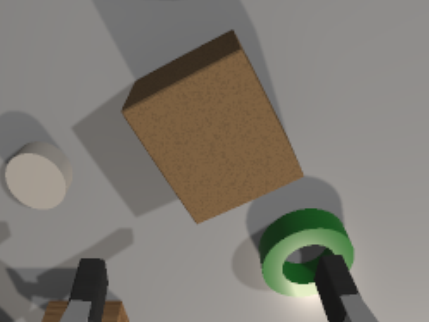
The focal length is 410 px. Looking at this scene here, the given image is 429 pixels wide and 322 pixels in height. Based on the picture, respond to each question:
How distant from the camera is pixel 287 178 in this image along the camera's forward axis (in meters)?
0.17

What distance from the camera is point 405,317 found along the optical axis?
29.5 cm

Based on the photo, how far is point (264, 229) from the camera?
241mm

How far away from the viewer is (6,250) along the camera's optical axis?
24.7 cm

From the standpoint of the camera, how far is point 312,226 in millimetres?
219

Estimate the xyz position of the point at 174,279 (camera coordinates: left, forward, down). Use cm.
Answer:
(2.5, 25.9, 7.8)

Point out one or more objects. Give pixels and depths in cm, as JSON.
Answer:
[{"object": "box", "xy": [213, 130], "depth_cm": 16.3}, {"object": "cap", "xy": [38, 174], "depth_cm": 20.2}]

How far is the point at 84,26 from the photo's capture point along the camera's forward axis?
0.590 feet

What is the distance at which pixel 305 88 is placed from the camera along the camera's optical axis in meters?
0.20

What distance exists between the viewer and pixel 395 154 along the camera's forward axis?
21.9 cm

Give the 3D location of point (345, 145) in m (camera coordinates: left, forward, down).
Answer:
(-0.071, 0.215, -0.008)
